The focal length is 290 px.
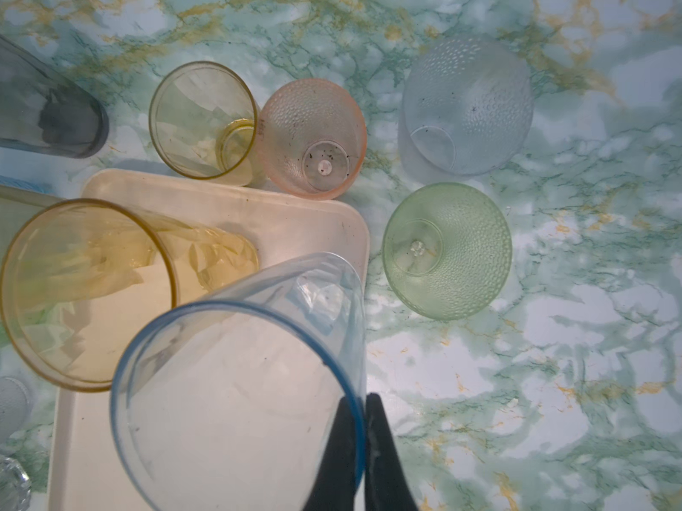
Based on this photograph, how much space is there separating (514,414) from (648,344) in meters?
0.138

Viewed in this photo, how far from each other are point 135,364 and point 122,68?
299 mm

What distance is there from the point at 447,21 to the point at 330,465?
32.4 cm

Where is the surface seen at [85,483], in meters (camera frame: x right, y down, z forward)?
(-0.245, 0.206, 0.297)

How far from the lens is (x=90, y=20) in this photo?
27.7 centimetres

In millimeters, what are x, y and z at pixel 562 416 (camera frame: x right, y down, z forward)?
(208, 141, 261)

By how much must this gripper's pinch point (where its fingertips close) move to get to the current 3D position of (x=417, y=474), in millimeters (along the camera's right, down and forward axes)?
(69, 147, 178)

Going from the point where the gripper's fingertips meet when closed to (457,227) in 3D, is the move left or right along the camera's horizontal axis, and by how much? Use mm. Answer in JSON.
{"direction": "right", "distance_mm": 65}

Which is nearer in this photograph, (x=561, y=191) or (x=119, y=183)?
(x=561, y=191)

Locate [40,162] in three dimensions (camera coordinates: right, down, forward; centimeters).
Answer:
(-28.7, -8.5, 28.9)

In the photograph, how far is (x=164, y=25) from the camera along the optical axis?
0.892 ft

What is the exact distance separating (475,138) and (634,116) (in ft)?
0.692

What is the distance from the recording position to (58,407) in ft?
0.936

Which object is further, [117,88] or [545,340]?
[117,88]

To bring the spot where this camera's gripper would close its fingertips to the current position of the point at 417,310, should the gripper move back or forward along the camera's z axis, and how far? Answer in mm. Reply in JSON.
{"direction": "forward", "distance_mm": 73}

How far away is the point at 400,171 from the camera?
26.2 centimetres

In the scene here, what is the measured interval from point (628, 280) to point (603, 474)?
0.173 metres

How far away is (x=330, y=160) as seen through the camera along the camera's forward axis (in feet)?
0.868

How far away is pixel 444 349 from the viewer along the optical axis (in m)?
0.266

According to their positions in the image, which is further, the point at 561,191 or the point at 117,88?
the point at 117,88

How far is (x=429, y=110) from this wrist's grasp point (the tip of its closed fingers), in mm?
152

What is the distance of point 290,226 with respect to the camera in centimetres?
26.9

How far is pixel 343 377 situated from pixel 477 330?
0.713ft

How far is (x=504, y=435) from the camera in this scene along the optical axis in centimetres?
26.6

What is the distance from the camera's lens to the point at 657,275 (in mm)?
248
